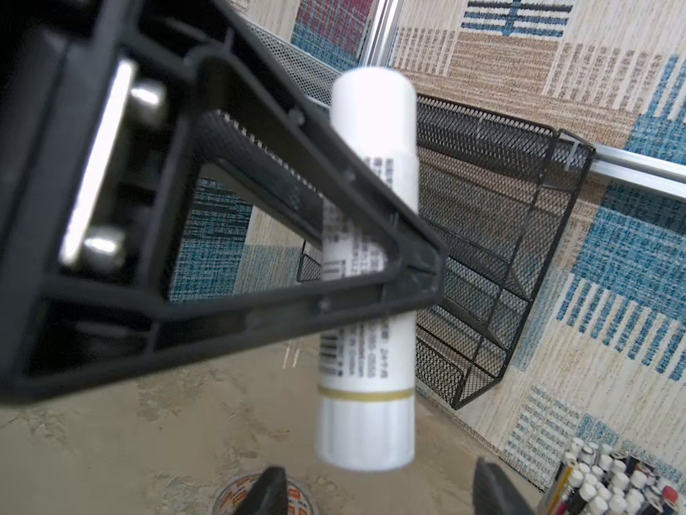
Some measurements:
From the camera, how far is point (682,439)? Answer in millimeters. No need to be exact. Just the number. 398
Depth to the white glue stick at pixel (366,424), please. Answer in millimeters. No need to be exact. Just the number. 89
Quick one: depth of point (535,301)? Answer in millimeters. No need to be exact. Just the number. 516
